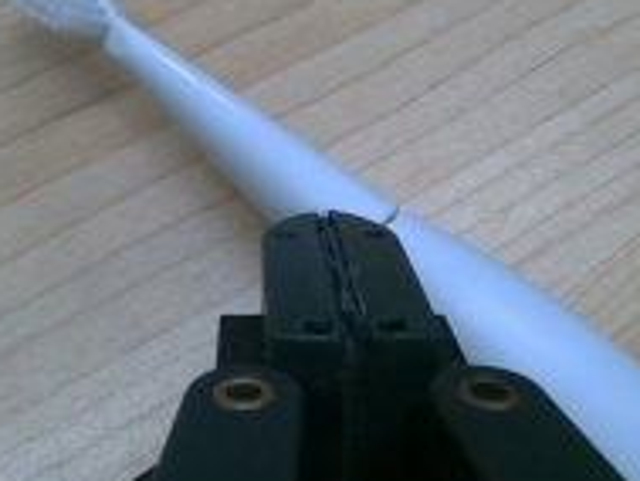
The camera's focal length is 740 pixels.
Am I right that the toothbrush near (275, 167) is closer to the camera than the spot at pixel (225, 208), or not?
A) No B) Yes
B)
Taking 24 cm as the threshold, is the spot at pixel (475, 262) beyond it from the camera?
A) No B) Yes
A)
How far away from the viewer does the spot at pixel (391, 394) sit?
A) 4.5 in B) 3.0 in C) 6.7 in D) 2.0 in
B)
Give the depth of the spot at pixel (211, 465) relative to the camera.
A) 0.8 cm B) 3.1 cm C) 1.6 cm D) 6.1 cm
D)
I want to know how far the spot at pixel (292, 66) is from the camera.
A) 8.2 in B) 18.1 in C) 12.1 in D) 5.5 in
D)
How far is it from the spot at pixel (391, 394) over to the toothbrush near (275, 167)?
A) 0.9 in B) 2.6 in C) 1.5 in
C)
